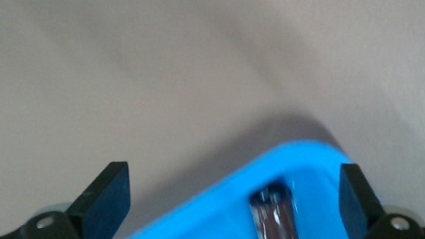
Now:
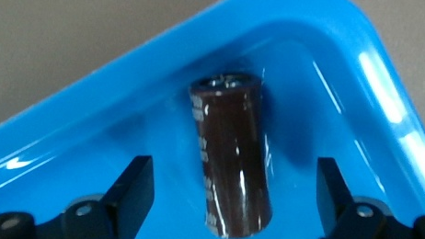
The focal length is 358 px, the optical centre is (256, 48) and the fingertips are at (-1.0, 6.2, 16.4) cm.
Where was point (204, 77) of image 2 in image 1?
[257, 192]
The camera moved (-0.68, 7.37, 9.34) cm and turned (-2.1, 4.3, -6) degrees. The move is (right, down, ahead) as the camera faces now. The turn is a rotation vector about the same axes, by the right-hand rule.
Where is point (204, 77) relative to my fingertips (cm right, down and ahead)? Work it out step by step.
Same point in image 1: (257, 192)
Lens distortion: small
Corrected for the turn = (257, 192) rotated by (2.1, -4.3, 6) degrees = (216, 175)
Parallax in y = 175 − 77 = 98 px
Pixels from centre = 175 − 48 = 127 px
Depth = (focal length × move down − pixels from centre × move ahead) ÷ parallax = (358 × 7.37 − 127 × 9.34) ÷ 98 = (2638.46 − 1186.18) ÷ 98 = 1452.28 ÷ 98 = 14.8 cm
Right of the camera = (x − centre x) × depth ÷ focal length = (204 − 256) × 14.8 ÷ 358 = -2.1 cm
Down from the camera = (y − centre y) × depth ÷ focal length = (77 − 48) × 14.8 ÷ 358 = 1.2 cm
Offset = (right, down, depth) − fingertips = (-2.1, 1.2, 14.8) − (-1.0, 6.2, 16.4) = (-1.1, -5.0, -1.6) cm
Is that point where the fingertips would close? no
